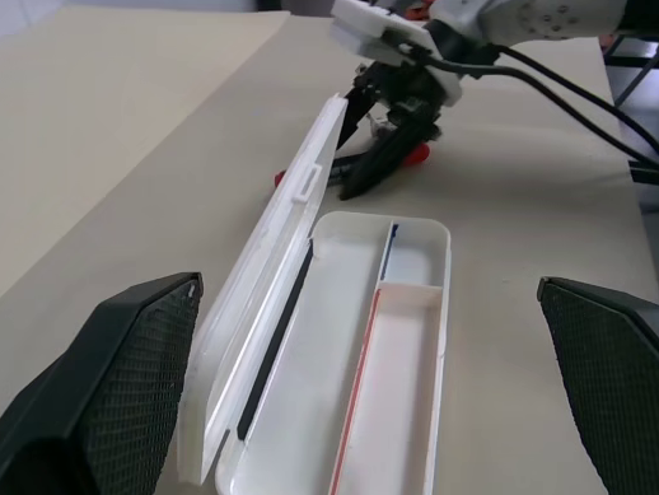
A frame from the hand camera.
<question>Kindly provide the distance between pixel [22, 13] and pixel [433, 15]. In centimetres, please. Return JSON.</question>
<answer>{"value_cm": 63.5}</answer>
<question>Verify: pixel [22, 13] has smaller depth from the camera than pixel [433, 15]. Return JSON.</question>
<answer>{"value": false}</answer>
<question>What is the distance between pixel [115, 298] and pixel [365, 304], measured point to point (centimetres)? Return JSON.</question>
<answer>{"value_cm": 20.3}</answer>
